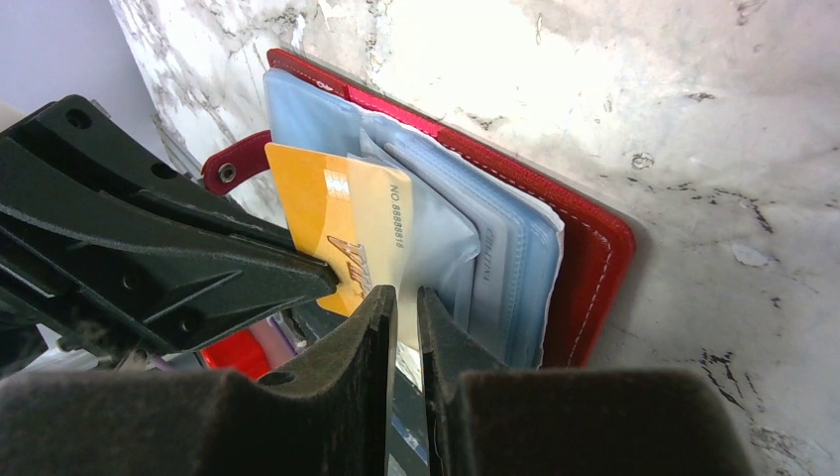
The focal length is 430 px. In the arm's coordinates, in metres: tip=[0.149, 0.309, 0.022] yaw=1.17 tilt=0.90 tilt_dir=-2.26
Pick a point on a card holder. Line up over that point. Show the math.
Card holder: pixel (599, 245)
Going straight down, the gripper lands at: (412, 292)
Offset right in the picture: about 0.056 m
Offset up in the picture: about 0.051 m
Picture right, in the arm's axes = (cos(yaw), sin(yaw)) = (cos(1.17), sin(1.17)) = (0.390, 0.921)
Picture up, in the arm's axes = (-sin(yaw), cos(yaw)) = (-0.921, 0.390)
Move = offset right * picture right + offset up * picture up = 0.056 * (0.390, 0.921) + 0.051 * (-0.921, 0.390) = (-0.025, 0.071) m
Target = tip + move = (0.149, 0.309) + (-0.025, 0.071) = (0.124, 0.380) m
Distance to move = sqrt((-0.025)^2 + 0.071^2) = 0.075 m
Lined up to begin with (within 0.02 m)? 0.075 >= 0.02, so no
